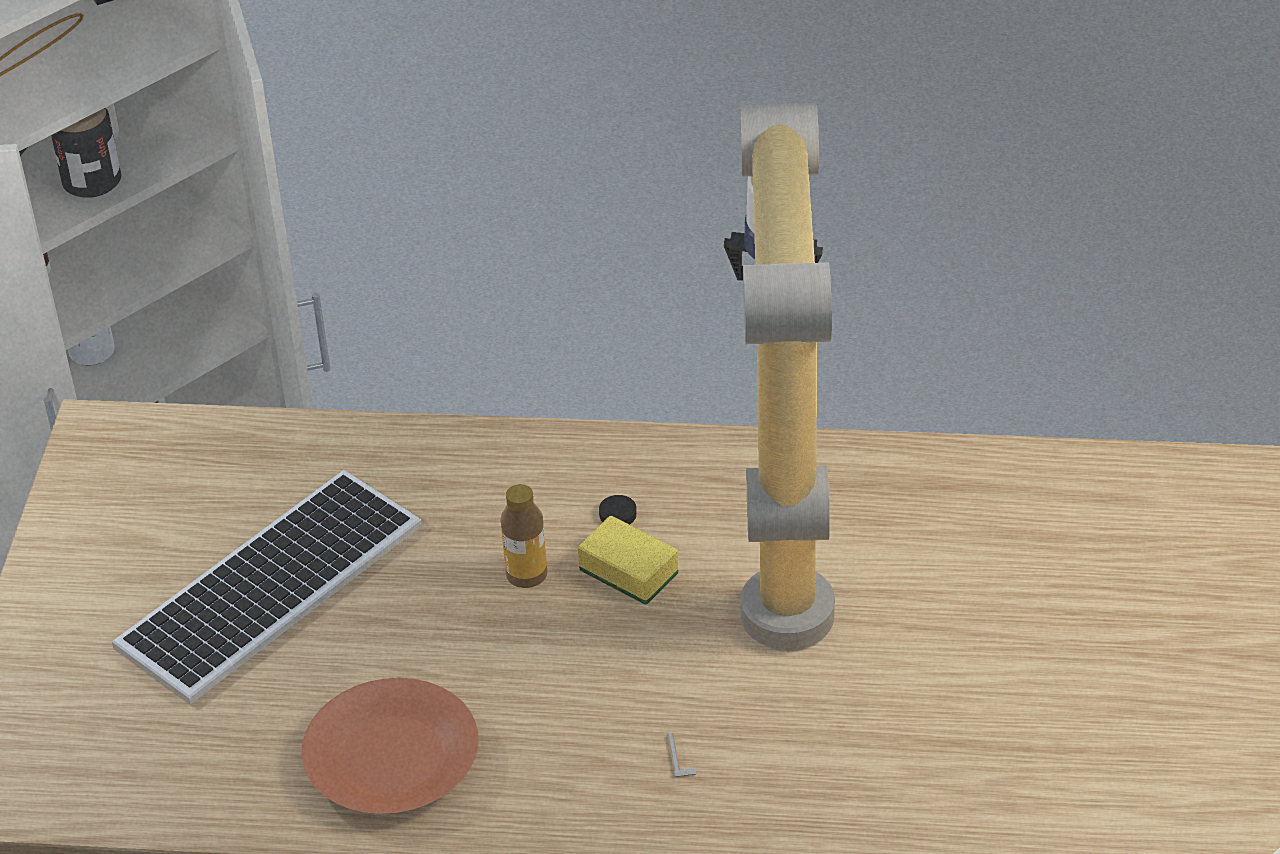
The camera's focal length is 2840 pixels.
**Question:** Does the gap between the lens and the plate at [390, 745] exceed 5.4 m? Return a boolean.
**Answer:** False

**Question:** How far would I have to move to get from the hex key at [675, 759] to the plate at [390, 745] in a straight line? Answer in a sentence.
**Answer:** The straight-line distance between the hex key at [675, 759] and the plate at [390, 745] is 0.31 m.

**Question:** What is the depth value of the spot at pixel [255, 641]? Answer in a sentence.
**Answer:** The photo places the spot at pixel [255, 641] at a depth of 3.15 m.

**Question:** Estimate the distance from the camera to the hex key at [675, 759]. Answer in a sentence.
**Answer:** The hex key at [675, 759] lies at roughly 3.01 m from the camera.

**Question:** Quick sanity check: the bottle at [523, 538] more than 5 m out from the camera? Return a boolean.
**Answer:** False

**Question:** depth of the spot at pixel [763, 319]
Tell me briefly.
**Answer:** The depth of the spot at pixel [763, 319] is 2.82 m.

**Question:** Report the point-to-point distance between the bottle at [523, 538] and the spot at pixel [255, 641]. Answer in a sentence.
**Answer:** The 3D distance between the bottle at [523, 538] and the spot at pixel [255, 641] comes to 0.32 m.

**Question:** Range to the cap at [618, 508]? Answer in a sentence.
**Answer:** The distance between the lens and the cap at [618, 508] is 3.28 m.

